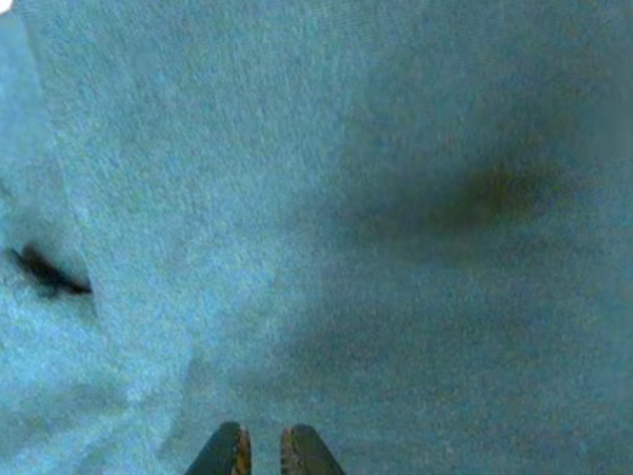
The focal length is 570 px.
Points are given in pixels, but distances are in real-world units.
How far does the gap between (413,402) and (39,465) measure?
0.139 metres

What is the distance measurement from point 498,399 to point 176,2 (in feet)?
0.447

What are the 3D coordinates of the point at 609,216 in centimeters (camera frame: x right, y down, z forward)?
(7.3, -0.5, 14.9)

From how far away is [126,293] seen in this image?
0.165 metres

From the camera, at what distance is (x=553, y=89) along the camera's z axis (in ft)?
0.475

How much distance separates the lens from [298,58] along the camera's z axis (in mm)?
146

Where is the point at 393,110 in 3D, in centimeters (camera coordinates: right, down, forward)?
(1.9, -3.2, 14.7)

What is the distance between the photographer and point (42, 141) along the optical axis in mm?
174

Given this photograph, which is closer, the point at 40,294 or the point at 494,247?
the point at 494,247

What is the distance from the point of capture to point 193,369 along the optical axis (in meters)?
0.166

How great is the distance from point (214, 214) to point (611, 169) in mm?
102

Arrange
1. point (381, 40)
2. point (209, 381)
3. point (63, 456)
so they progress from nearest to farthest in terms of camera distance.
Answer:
point (381, 40)
point (209, 381)
point (63, 456)

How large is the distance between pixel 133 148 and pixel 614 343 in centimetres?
13.9

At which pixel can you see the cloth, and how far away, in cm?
(373, 197), 15.1 cm

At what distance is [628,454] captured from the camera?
0.156 m

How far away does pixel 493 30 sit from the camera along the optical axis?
142 mm

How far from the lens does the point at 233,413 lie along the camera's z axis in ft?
0.542

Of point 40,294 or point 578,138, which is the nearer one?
point 578,138
